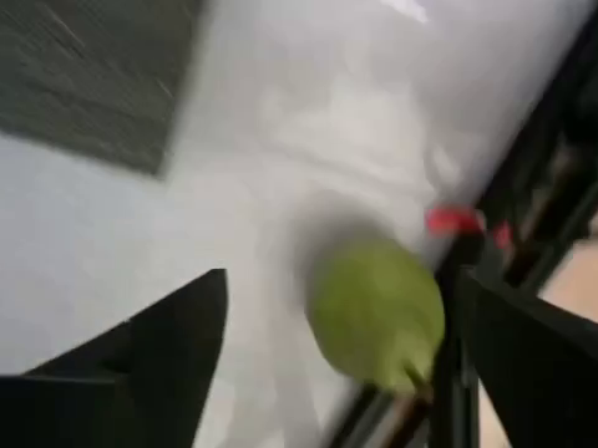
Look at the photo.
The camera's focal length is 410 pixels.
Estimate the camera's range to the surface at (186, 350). ~7.8cm
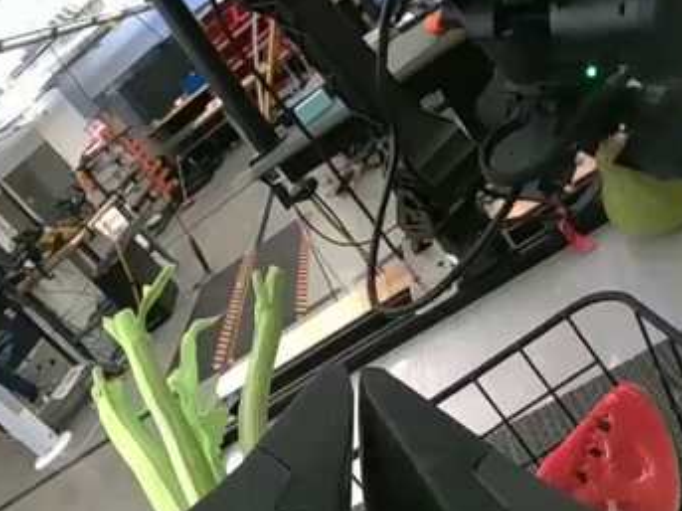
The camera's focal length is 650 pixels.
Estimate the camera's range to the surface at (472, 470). ~6.9cm
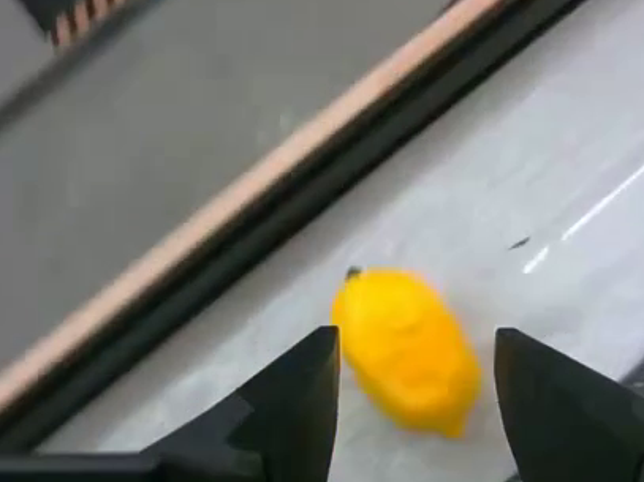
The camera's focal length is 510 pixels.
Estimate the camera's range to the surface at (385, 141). ~24.7cm
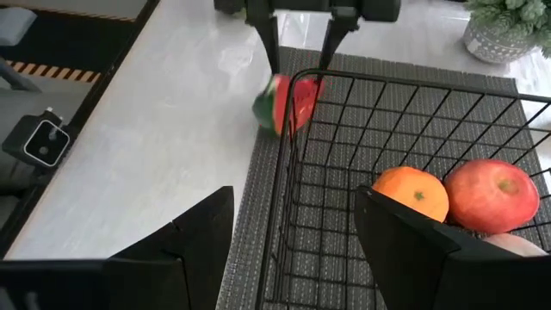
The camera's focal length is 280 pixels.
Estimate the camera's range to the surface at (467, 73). ~41.2cm
